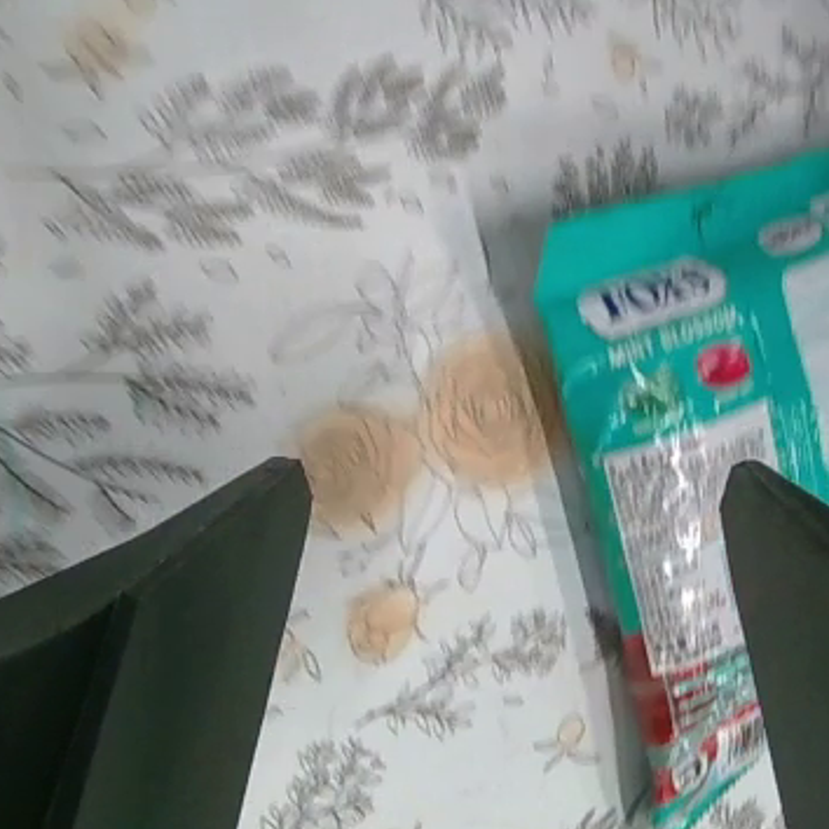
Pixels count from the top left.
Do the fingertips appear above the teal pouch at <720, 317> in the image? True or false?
False
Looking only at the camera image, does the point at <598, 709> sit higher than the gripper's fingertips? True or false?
False
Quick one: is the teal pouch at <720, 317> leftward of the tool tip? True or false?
False
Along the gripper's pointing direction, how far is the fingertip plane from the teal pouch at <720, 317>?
About 8.0 cm
